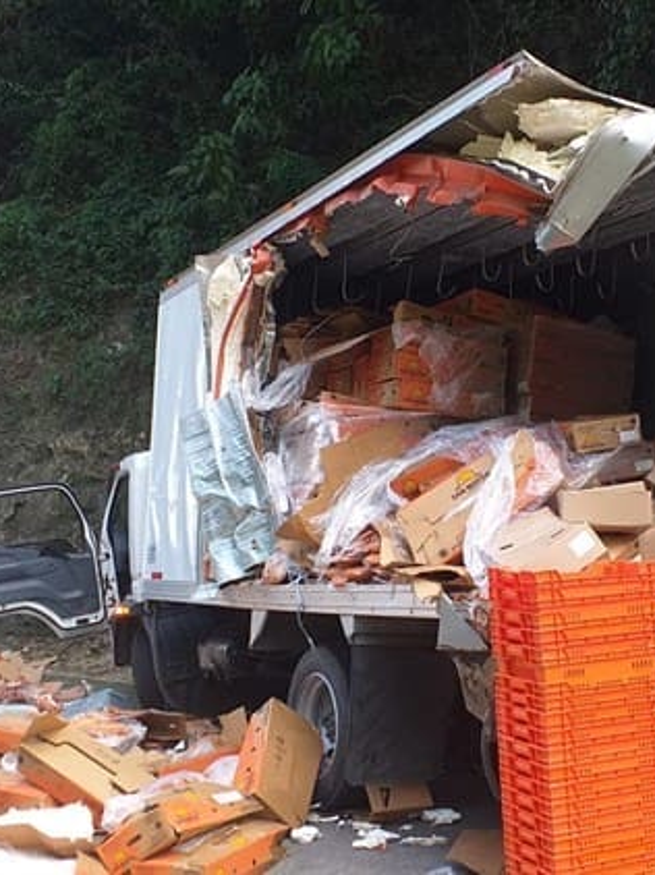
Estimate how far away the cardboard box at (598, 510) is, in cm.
492.2
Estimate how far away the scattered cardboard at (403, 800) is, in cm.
565.2
